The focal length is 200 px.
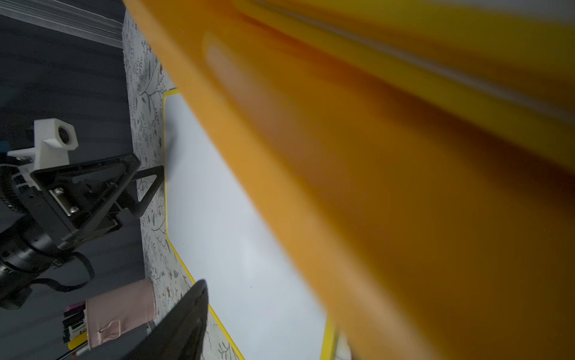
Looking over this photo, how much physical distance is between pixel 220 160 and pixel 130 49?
486 mm

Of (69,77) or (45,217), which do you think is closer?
(45,217)

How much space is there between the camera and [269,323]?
143 mm

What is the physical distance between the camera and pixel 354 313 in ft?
0.207

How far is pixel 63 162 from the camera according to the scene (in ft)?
0.772

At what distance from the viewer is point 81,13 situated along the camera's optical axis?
0.478 meters

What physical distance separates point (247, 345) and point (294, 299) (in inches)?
3.30

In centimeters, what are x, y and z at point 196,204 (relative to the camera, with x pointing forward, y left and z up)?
(23.1, 9.4, -3.0)

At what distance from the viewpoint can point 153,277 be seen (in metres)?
0.457

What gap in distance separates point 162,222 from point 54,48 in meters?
0.500

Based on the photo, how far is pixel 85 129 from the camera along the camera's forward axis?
0.514m

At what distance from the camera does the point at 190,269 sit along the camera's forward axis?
0.862ft

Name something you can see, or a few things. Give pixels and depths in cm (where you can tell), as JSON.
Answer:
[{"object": "box wall", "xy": [405, 187]}, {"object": "pink cup", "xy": [121, 311], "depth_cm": 42.3}]

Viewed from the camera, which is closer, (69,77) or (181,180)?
(181,180)

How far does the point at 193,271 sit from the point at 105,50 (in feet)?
2.066

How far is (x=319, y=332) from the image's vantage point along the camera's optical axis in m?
0.110

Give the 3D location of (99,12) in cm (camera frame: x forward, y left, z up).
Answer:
(49.2, 43.9, 37.5)
